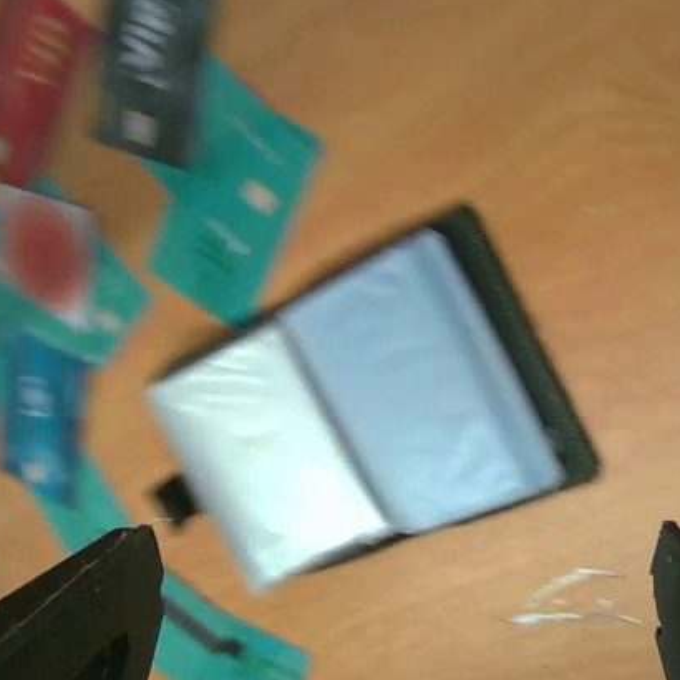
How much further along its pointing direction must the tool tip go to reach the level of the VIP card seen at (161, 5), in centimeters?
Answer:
For the fingertips to be even with the VIP card seen at (161, 5), the arm must advance 19.5 cm.
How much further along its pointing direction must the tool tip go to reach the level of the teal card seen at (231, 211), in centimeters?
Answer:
For the fingertips to be even with the teal card seen at (231, 211), the arm must advance 17.2 cm.
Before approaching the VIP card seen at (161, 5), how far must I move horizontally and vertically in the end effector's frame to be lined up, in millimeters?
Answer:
In gripper coordinates, pointing the fingers straight at the VIP card seen at (161, 5) calls for a shift of 91 mm left and 76 mm up.
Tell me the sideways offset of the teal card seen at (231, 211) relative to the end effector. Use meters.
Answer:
The lateral move that lines the hand up with the teal card seen at (231, 211) is 0.067 m left.
